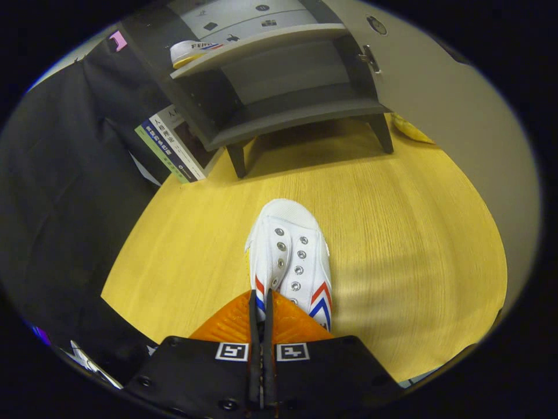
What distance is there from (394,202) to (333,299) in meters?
0.184

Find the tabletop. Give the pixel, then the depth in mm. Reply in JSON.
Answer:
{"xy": [399, 244], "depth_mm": 212}

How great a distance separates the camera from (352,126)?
43.3 cm

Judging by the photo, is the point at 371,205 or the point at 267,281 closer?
the point at 267,281

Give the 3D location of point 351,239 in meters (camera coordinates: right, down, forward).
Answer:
(0.099, 0.046, 0.244)

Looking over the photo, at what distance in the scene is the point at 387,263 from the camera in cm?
20.2

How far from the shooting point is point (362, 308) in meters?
0.178

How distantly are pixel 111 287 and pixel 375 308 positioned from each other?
652 millimetres

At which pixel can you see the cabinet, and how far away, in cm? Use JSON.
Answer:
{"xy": [282, 75], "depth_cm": 42.3}

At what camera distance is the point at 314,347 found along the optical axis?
0.063 metres

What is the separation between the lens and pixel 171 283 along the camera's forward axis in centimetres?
28.6

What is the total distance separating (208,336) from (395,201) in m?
0.299

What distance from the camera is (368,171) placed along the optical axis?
1.031 ft

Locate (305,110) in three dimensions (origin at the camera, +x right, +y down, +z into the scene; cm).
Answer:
(5.2, -21.0, 30.6)

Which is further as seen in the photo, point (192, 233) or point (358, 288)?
point (192, 233)

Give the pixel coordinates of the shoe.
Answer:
(289, 255)

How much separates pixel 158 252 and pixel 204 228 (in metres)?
0.138

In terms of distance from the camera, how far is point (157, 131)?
368mm

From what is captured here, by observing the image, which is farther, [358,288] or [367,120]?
[367,120]

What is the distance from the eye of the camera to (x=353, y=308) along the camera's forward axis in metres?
0.183
